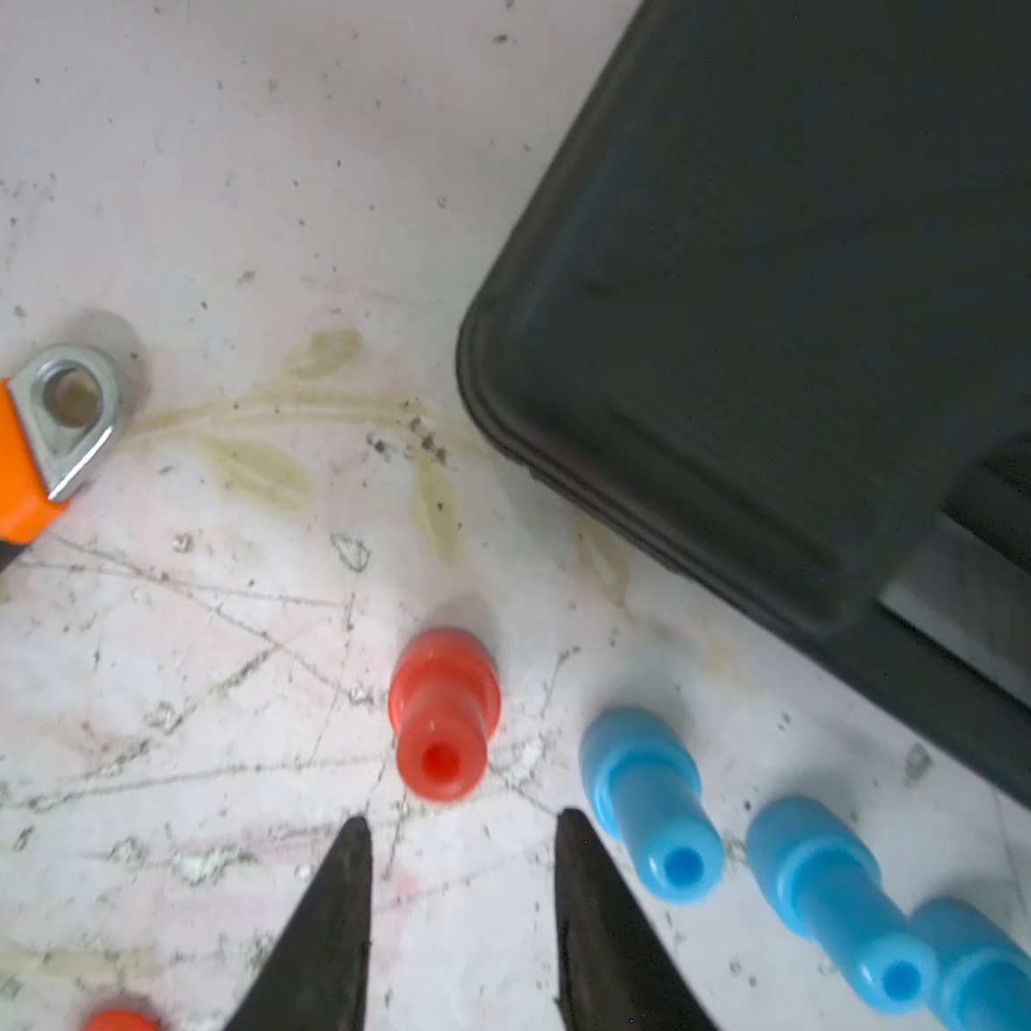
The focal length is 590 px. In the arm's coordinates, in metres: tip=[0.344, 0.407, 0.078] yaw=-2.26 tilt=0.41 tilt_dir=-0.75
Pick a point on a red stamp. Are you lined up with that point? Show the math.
Red stamp: pixel (443, 717)
Where the gripper would land: (458, 789)
Gap right in the picture ≈ -0.002 m
Gap up in the picture ≈ 0.012 m
Picture right, in the arm's axes = (cos(yaw), sin(yaw)) = (cos(-2.26), sin(-2.26)) = (-0.636, -0.772)
Picture up, in the arm's axes = (-sin(yaw), cos(yaw)) = (0.772, -0.636)
Move = gap right * picture right + gap up * picture up = -0.002 * (-0.636, -0.772) + 0.012 * (0.772, -0.636) = (0.011, -0.006) m
Target = tip + move = (0.344, 0.407) + (0.011, -0.006) = (0.355, 0.401) m
Distance to move = sqrt(0.011^2 + (-0.006)^2) = 0.013 m
Lined up (within 0.02 m)? 0.013 < 0.02, so yes
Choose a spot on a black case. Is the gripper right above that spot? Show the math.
Black case: pixel (857, 265)
Where the gripper would land: (458, 789)
Gap right in the picture ≈ 0.051 m
Gap up in the picture ≈ 0.081 m
Picture right, in the arm's axes = (cos(yaw), sin(yaw)) = (cos(-2.26), sin(-2.26)) = (-0.636, -0.772)
Picture up, in the arm's axes = (-sin(yaw), cos(yaw)) = (0.772, -0.636)
Move = gap right * picture right + gap up * picture up = 0.051 * (-0.636, -0.772) + 0.081 * (0.772, -0.636) = (0.030, -0.091) m
Target = tip + move = (0.344, 0.407) + (0.030, -0.091) = (0.374, 0.316) m
Distance to move = sqrt(0.030^2 + (-0.091)^2) = 0.096 m
Lined up (within 0.02 m)? 0.096 >= 0.02, so no
